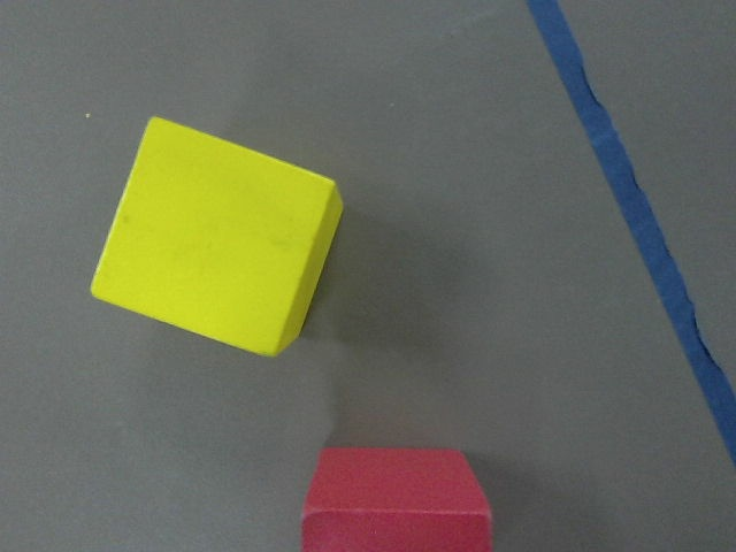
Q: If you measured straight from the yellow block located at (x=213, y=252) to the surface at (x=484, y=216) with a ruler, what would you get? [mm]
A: 96 mm
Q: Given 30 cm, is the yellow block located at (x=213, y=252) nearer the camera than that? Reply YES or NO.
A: YES
